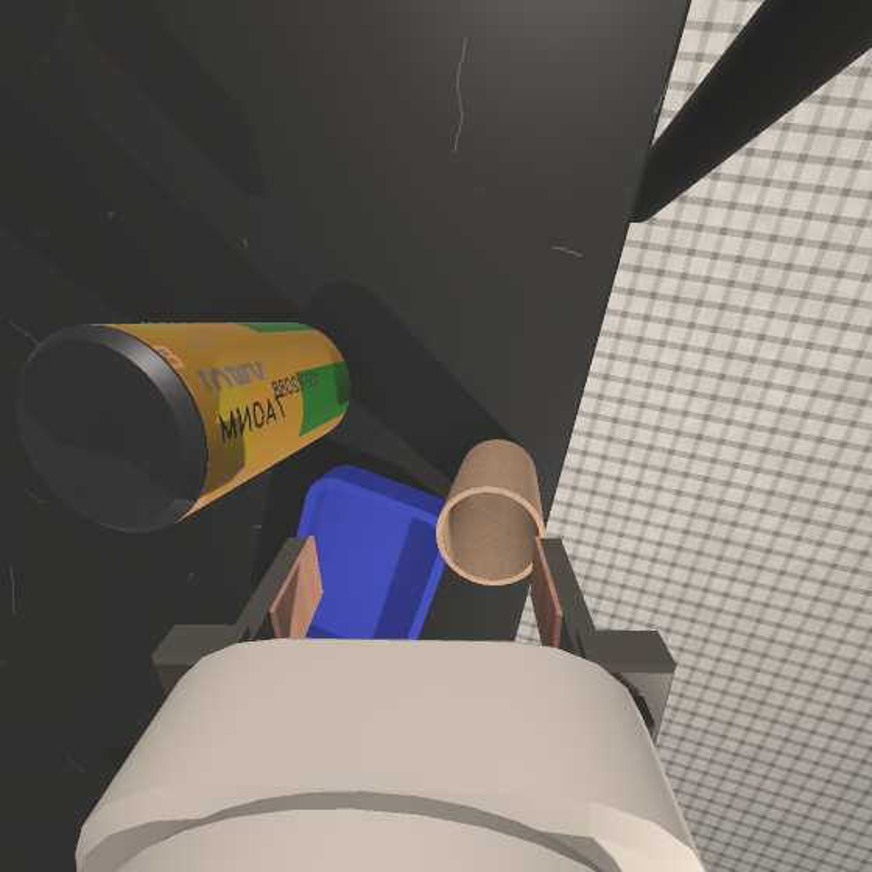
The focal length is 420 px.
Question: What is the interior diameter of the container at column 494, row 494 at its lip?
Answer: approx. 3.9 centimetres

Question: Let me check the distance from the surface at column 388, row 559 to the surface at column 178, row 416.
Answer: approx. 16.4 centimetres

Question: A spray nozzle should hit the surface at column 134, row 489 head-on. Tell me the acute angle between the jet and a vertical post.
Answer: approx. 0 deg

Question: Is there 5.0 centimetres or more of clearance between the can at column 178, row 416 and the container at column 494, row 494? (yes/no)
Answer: yes

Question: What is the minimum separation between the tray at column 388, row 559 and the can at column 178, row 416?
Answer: approx. 2.1 centimetres

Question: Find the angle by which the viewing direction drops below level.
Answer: approx. 71 deg

